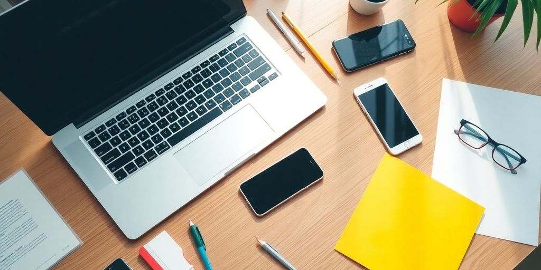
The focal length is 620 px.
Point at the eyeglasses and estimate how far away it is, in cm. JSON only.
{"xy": [484, 140], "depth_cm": 102.4}
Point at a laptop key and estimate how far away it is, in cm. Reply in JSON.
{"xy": [194, 127], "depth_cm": 100.7}
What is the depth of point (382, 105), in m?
1.04
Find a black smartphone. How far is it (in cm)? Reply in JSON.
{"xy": [374, 45], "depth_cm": 108.5}
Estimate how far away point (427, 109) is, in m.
1.05
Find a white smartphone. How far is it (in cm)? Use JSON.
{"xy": [387, 116], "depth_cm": 103.6}
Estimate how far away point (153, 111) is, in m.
1.01
